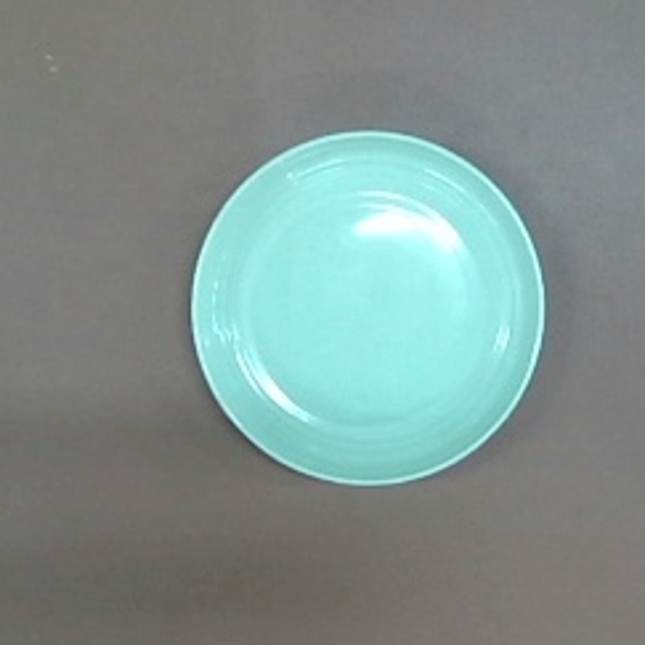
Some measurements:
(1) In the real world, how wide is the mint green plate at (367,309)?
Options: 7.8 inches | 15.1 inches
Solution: 7.8 inches
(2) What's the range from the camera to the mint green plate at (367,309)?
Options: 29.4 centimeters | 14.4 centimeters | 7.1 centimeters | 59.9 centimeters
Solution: 59.9 centimeters
